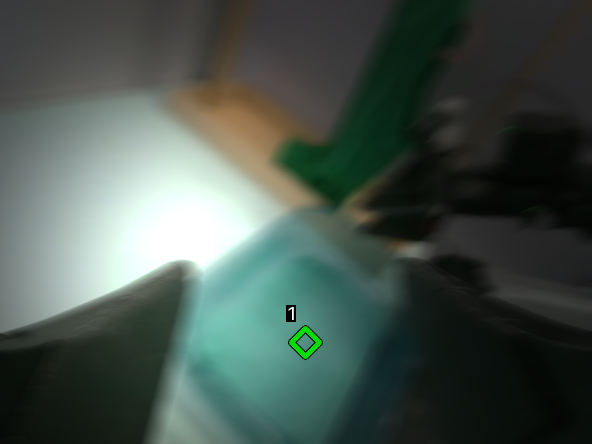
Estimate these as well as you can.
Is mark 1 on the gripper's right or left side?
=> right
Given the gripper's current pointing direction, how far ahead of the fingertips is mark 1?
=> 10.8 centimetres
